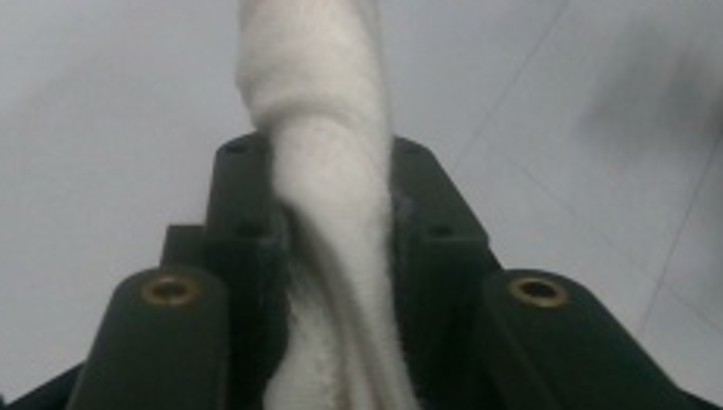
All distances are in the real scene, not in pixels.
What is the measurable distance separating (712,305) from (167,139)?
0.222 m

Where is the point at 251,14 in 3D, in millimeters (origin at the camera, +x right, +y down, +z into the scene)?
(-20, -34, 122)

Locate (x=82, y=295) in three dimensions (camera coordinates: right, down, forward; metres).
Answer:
(-0.079, 0.025, 0.182)

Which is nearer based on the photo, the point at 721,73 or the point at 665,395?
the point at 665,395

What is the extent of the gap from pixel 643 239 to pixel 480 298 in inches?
8.98

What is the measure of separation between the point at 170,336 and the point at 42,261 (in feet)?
0.436

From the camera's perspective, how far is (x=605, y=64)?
0.331 metres

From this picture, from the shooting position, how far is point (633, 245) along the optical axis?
284 mm

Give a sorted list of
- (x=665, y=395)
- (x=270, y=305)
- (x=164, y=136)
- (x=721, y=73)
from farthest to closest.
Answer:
1. (x=721, y=73)
2. (x=164, y=136)
3. (x=270, y=305)
4. (x=665, y=395)

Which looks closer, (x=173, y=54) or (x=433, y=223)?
(x=433, y=223)

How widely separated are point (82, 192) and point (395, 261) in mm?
134

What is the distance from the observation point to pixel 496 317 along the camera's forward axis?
0.254ft

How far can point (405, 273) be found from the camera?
0.092 metres

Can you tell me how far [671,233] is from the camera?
297 mm

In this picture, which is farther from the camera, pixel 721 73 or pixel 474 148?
pixel 721 73

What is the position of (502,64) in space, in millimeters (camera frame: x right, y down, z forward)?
(58, -59, 302)

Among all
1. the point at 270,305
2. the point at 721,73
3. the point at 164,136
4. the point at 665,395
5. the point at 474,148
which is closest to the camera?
the point at 665,395

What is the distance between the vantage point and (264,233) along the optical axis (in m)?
0.087

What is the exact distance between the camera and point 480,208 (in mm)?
259

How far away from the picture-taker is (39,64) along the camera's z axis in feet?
0.691

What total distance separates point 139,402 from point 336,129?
58 mm

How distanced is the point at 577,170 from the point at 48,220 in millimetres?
205

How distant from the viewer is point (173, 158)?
0.214 metres
